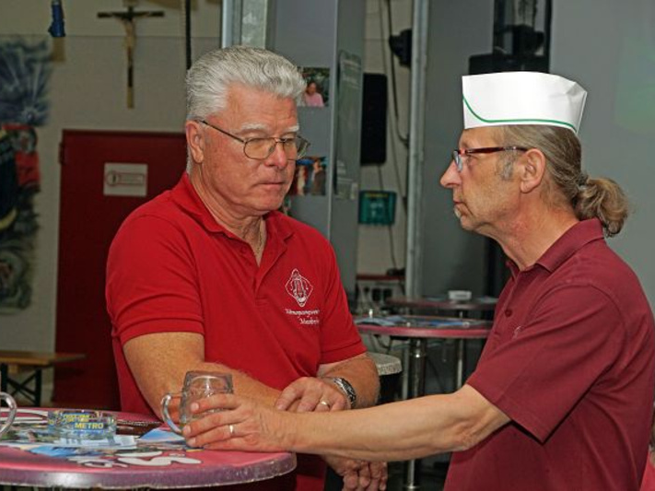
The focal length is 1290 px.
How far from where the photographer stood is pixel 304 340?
281 cm

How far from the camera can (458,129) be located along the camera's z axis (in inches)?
368

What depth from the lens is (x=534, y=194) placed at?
8.06ft

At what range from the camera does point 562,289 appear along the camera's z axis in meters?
2.26

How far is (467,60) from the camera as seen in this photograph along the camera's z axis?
359 inches

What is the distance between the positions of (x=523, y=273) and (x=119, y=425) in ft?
2.72

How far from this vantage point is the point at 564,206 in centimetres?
247

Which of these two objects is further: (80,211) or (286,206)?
(80,211)

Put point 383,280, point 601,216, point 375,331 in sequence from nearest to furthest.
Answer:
1. point 601,216
2. point 375,331
3. point 383,280

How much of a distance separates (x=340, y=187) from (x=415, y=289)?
3.01 meters

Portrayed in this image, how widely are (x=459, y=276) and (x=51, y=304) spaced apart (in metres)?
3.69

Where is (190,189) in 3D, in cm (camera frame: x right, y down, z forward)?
(-30, -12, 284)

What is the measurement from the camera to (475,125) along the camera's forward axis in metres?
2.57

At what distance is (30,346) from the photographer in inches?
434

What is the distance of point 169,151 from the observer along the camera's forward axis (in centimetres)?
1069

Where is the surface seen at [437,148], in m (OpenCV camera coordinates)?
(0.82, -0.72, 9.58)

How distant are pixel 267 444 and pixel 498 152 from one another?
731mm

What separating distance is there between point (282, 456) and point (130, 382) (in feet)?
1.98

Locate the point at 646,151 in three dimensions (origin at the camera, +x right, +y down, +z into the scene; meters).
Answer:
(2.04, -0.60, 8.24)

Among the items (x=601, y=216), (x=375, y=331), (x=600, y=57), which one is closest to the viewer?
(x=601, y=216)

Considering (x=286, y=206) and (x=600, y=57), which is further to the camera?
(x=600, y=57)

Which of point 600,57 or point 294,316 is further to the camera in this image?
point 600,57

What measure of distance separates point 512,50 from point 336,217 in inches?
102
